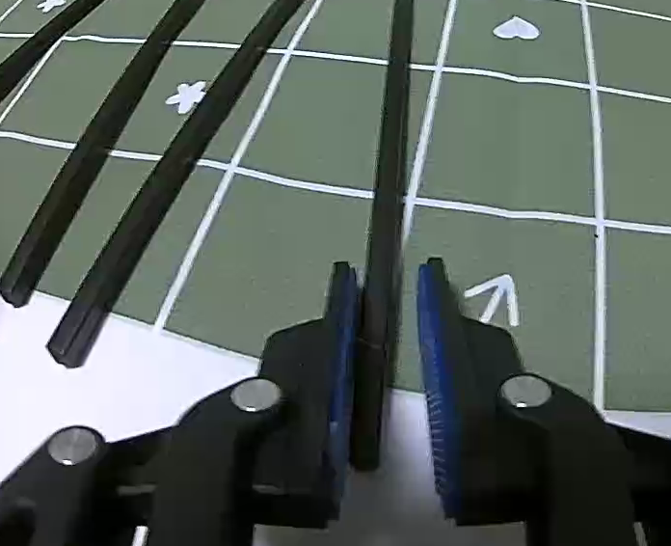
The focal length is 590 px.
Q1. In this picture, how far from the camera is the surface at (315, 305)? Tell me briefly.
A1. About 0.134 metres.

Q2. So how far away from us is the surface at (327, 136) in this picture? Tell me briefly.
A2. Close to 0.160 metres.

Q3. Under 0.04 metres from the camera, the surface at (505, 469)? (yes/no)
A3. no

